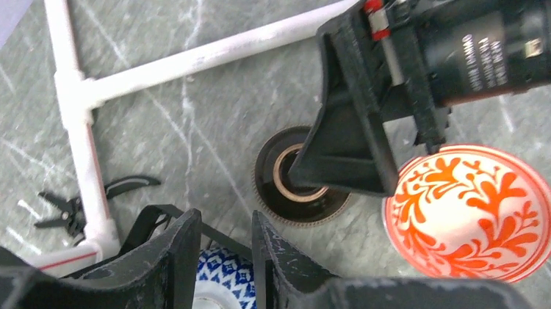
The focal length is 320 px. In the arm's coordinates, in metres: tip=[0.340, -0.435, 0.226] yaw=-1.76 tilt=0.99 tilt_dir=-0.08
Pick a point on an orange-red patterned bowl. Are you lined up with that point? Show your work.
Orange-red patterned bowl: at (467, 216)
Where the gripper would land if it went straight down: (265, 211)
Offset right in the image ≈ 0.188 m
Offset up in the image ≈ -0.003 m
Image right, in the arm's axes = (cos(yaw), sin(yaw)) = (cos(-1.76), sin(-1.76)) = (-0.188, -0.982)
Image up, in the arm's axes = (-sin(yaw), cos(yaw)) = (0.982, -0.188)
Move = offset right * image right + offset up * image up = 0.188 * (-0.188, -0.982) + (-0.003) * (0.982, -0.188) = (-0.038, -0.184) m
Goal = tip + move = (0.340, -0.435) + (-0.038, -0.184) = (0.302, -0.619) m
Distance to move = sqrt((-0.038)^2 + (-0.184)^2) = 0.188 m
Lined up (within 0.02 m)? 0.188 >= 0.02, so no
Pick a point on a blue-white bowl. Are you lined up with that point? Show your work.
Blue-white bowl: at (227, 286)
Where the gripper would land if it went straight down: (265, 211)
Offset right in the image ≈ -0.027 m
Offset up in the image ≈ -0.066 m
Image right, in the arm's axes = (cos(yaw), sin(yaw)) = (cos(-1.76), sin(-1.76)) = (-0.188, -0.982)
Image up, in the arm's axes = (-sin(yaw), cos(yaw)) = (0.982, -0.188)
Move = offset right * image right + offset up * image up = -0.027 * (-0.188, -0.982) + (-0.066) * (0.982, -0.188) = (-0.060, 0.039) m
Goal = tip + move = (0.340, -0.435) + (-0.060, 0.039) = (0.280, -0.396) m
Distance to move = sqrt((-0.060)^2 + 0.039^2) = 0.072 m
Lined up (within 0.02 m)? 0.072 >= 0.02, so no
